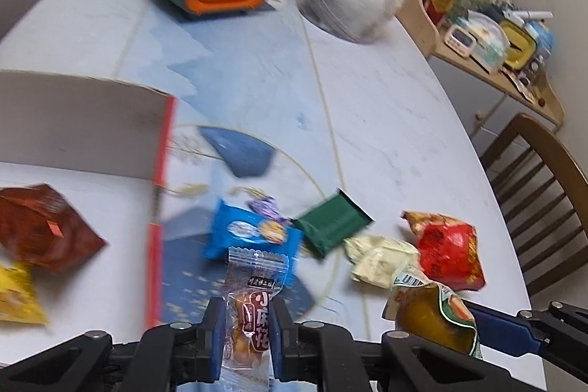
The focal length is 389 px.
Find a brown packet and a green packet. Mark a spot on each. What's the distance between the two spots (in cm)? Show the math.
Brown packet: at (34, 225), depth ≈ 24.6 cm
Green packet: at (330, 221), depth ≈ 39.4 cm
Difference in the image plane ≈ 23.8 cm
Depth difference = 39.4 − 24.6 = 14.8 cm
Distance = √(difference in the image plane² + depth difference²) = √(23.8² + 14.8²) = 28.0 cm
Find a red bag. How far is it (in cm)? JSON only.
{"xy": [449, 249], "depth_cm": 36.4}
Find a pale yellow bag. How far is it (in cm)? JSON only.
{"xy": [380, 258], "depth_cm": 35.0}
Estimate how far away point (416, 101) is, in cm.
63.1
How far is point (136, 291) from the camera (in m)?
0.302
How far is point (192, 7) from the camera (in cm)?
53.3
